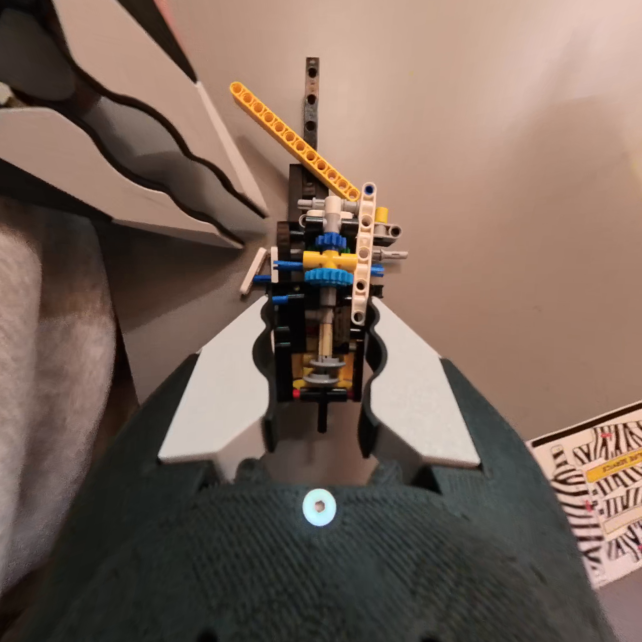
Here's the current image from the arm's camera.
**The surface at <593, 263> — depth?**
I'd say 188 millimeters.

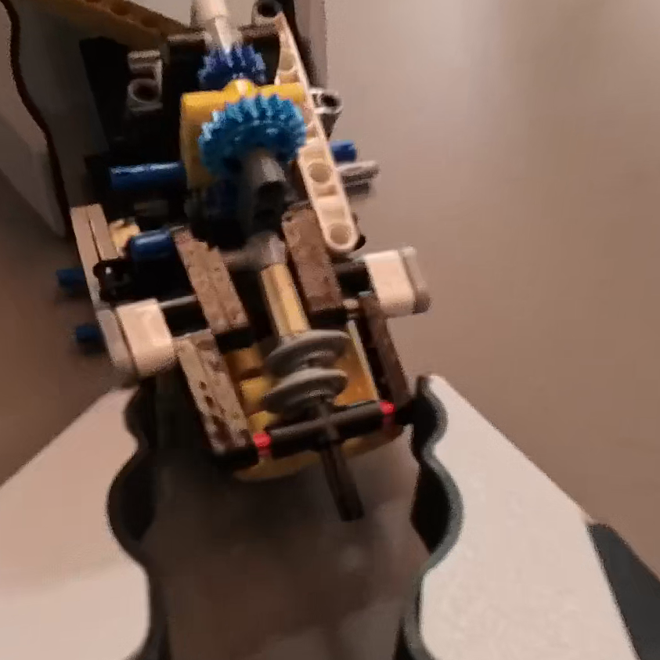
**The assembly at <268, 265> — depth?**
I'd say 133 millimeters.

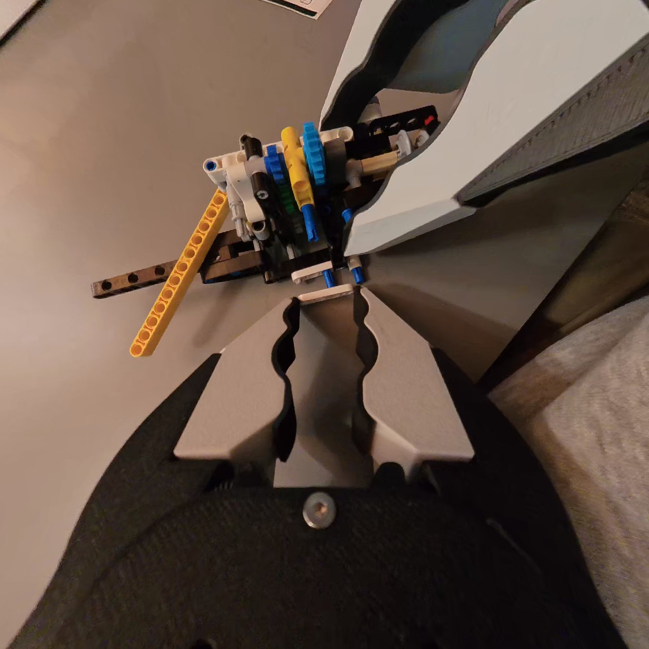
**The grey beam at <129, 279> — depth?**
I'd say 154 millimeters.

